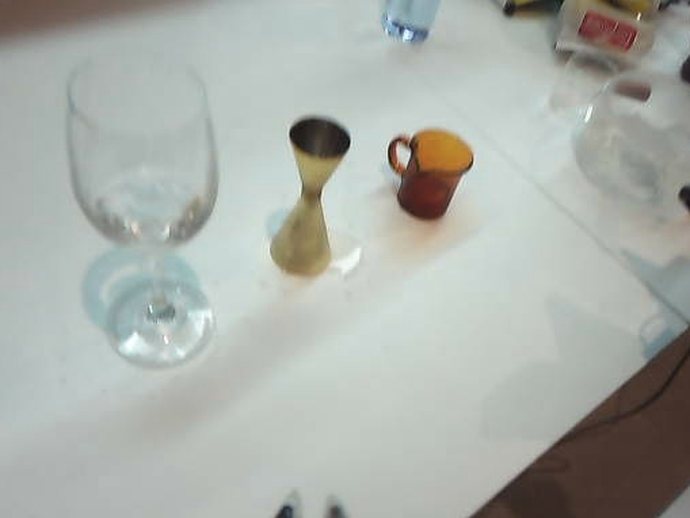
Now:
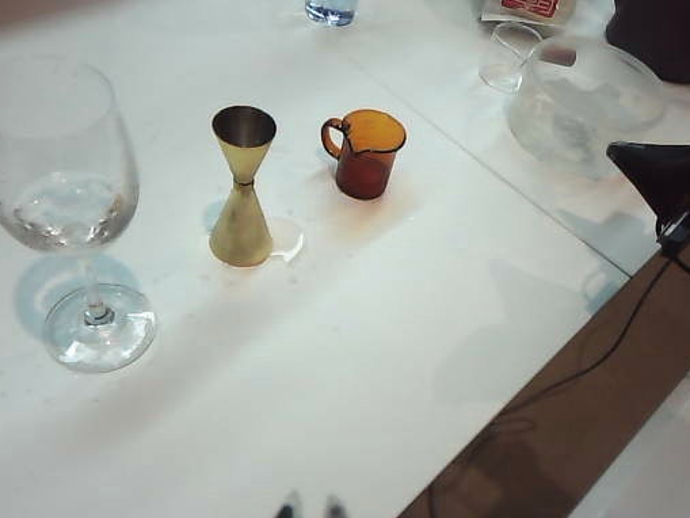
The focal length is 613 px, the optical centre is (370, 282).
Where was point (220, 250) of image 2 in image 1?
[280, 257]
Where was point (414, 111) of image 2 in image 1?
[480, 135]
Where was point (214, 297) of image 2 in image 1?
[270, 303]
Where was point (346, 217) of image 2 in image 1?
[405, 235]
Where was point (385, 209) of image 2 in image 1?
[444, 231]
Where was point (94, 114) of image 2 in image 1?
[183, 116]
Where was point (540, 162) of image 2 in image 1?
[605, 197]
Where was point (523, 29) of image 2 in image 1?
[598, 60]
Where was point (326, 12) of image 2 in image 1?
[401, 28]
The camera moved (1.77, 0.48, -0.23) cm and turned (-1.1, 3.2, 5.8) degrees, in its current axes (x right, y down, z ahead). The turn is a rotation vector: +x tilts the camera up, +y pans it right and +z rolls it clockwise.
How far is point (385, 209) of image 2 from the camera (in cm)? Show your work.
Match in image 1: (444, 231)
Lens distortion: small
With the camera's turn undone = (444, 231) rotated by (1.1, -3.2, -5.8) degrees = (404, 214)
Parallax in x = 404 - 385 = 19 px
Pixels from centre = 404 - 370 = 34 px
Depth = (focal length * move right - pixels from centre * move ahead) / parallax = (613 * 1.77 - 34 * (-0.23)) / 19 = (1085.01 - (-7.82)) / 19 = 1092.83 / 19 = 57.5 cm
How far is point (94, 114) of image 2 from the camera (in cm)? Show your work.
Match in image 1: (183, 116)
Lens distortion: small
With the camera's turn undone = (183, 116) rotated by (1.1, -3.2, -5.8) degrees = (127, 122)
Parallax in x = 127 - 94 = 33 px
Pixels from centre = 127 - 370 = -243 px
Depth = (focal length * move right - pixels from centre * move ahead) / parallax = (613 * 1.77 - (-243) * (-0.23)) / 33 = (1085.01 - 55.89) / 33 = 1029.12 / 33 = 31.2 cm
